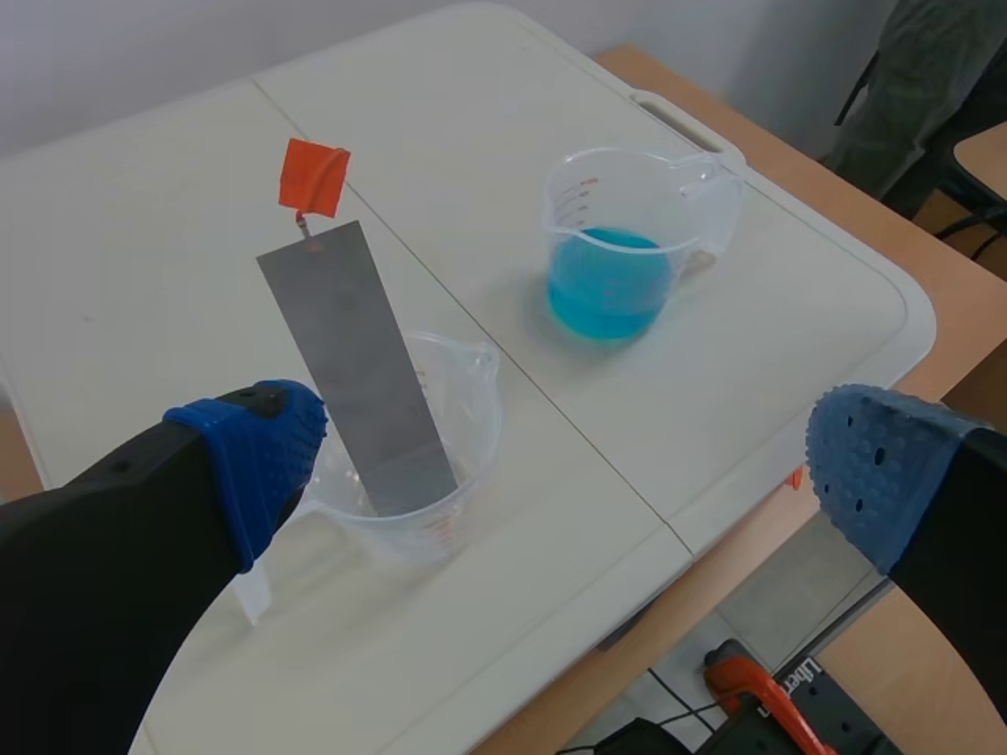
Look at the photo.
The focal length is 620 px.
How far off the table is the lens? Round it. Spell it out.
thirty-one centimetres
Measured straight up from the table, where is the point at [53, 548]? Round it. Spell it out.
twenty-five centimetres
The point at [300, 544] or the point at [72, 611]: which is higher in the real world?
the point at [72, 611]
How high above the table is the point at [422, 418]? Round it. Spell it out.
four centimetres
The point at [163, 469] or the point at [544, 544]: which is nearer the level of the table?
the point at [544, 544]
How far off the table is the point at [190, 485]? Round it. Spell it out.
twenty-three centimetres
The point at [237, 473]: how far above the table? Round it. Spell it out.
twenty-three centimetres
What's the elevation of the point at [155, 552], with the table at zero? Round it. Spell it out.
twenty-three centimetres
